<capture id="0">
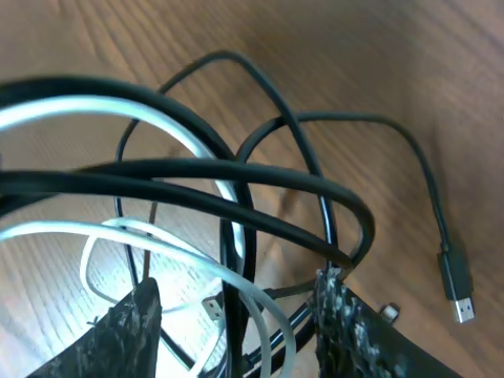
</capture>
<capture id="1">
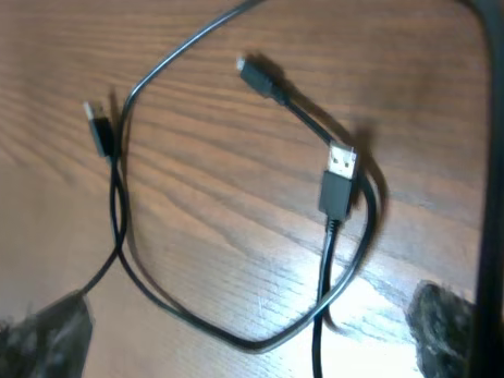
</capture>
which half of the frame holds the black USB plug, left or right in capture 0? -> Right
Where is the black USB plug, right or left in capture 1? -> Right
